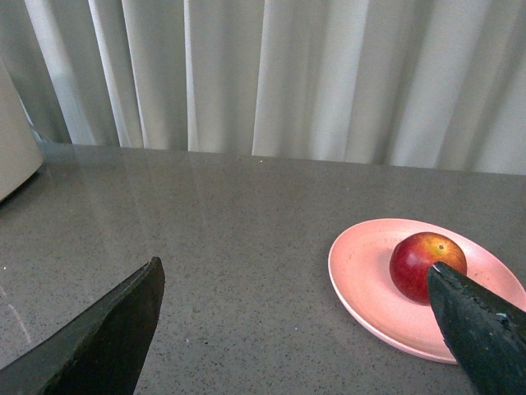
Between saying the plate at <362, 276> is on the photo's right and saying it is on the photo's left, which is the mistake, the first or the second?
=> the second
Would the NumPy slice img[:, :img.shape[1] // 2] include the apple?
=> no
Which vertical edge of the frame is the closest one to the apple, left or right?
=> right
